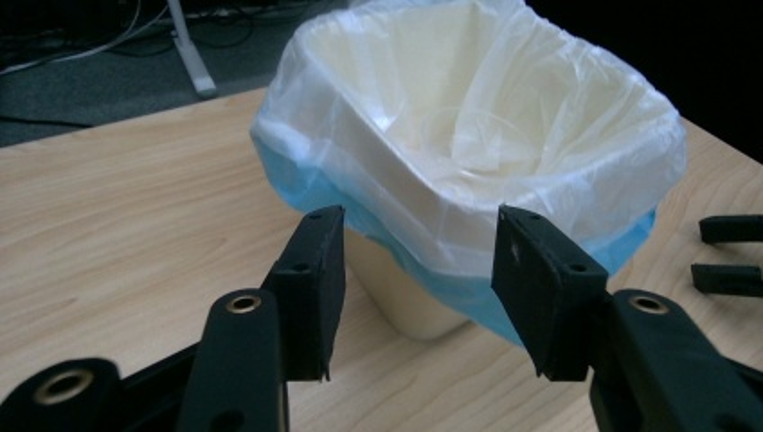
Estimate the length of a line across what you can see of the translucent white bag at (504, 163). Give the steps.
Physical size ≈ 22.7 cm
Edge pixels: (297, 31), (636, 248)
Apparent size = sqrt((636 - 297)^2 + (248 - 31)^2) = 403 px
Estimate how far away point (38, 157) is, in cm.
32.3
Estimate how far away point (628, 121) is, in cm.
21.2
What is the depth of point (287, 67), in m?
0.204
